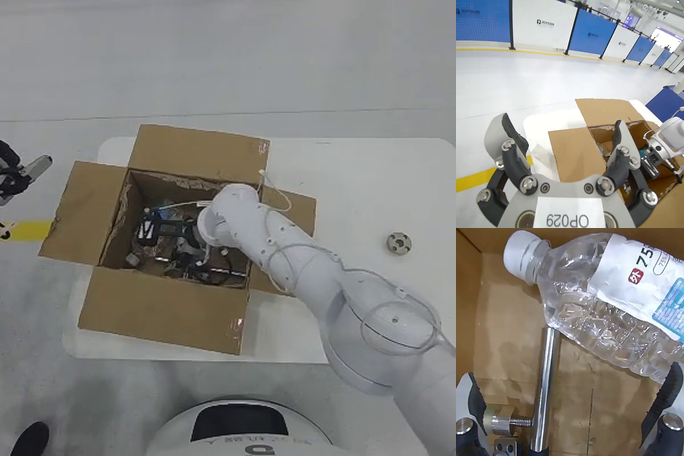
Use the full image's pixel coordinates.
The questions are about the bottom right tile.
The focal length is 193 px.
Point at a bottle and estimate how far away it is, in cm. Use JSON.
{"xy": [584, 316], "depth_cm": 13.2}
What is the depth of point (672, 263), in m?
0.110
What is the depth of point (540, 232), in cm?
13.8
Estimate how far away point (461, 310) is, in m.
0.159
